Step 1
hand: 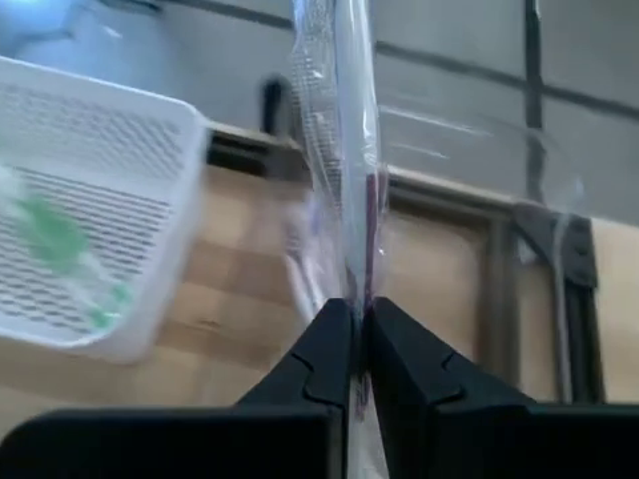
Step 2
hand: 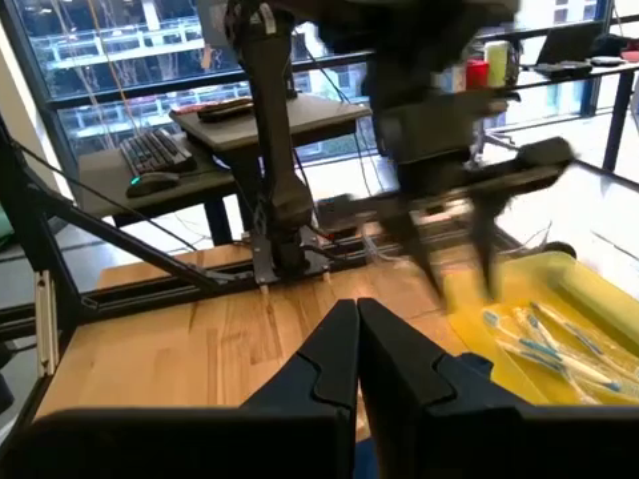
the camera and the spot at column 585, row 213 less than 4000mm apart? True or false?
True.
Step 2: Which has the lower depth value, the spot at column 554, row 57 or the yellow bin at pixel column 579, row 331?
The yellow bin at pixel column 579, row 331 is in front.
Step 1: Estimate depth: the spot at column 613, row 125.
Estimated at 1696mm.
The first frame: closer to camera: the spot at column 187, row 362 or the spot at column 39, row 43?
The spot at column 187, row 362 is nearer.
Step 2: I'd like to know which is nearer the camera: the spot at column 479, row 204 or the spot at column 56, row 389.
The spot at column 479, row 204, I think.
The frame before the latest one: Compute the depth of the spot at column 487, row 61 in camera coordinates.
Approximately 1777mm.
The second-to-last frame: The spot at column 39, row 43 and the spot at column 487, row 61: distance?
I'd say 1699mm.
